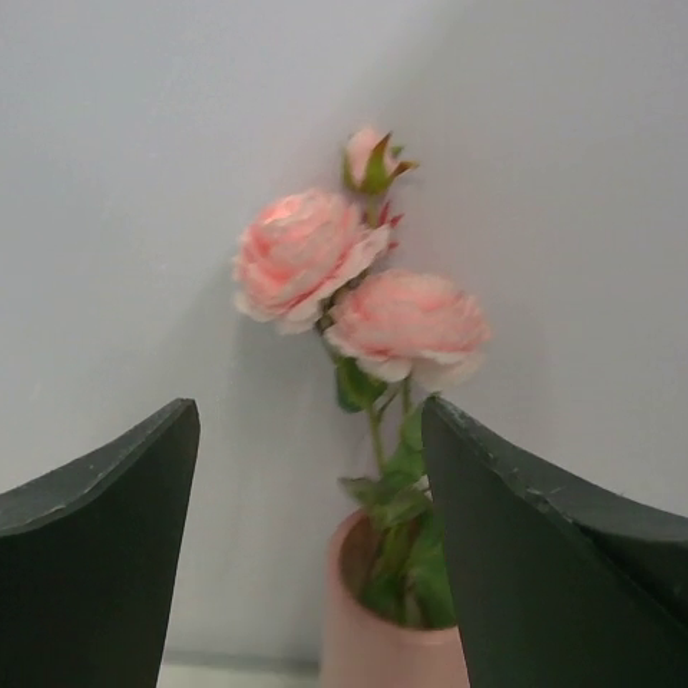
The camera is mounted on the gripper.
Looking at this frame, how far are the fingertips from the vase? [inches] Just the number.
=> 6.8
